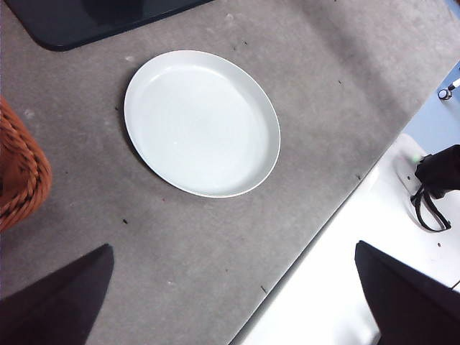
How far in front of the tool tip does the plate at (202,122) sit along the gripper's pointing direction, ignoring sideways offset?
0.278 m
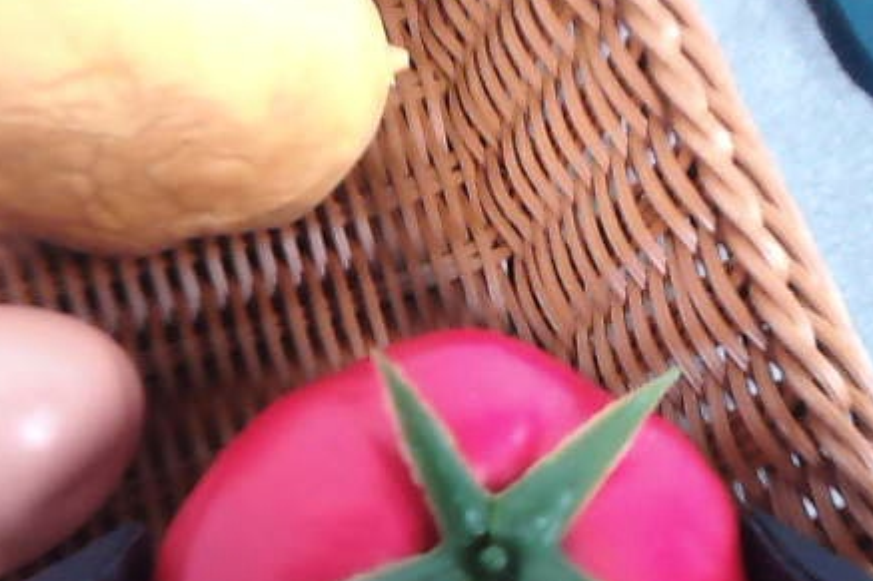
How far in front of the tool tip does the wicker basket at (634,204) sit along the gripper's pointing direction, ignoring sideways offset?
0.051 m
